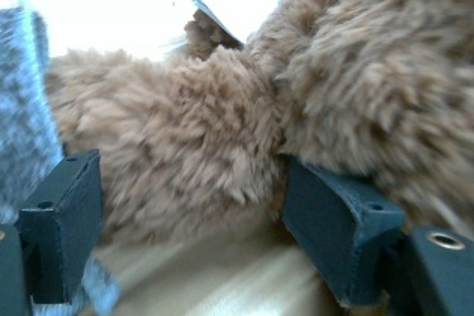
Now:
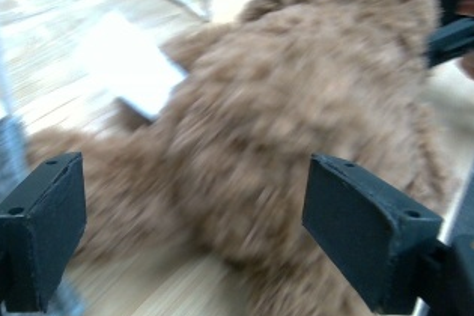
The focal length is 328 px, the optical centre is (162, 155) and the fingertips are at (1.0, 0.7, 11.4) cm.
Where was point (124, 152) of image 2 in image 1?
[192, 80]
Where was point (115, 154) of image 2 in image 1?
[177, 81]
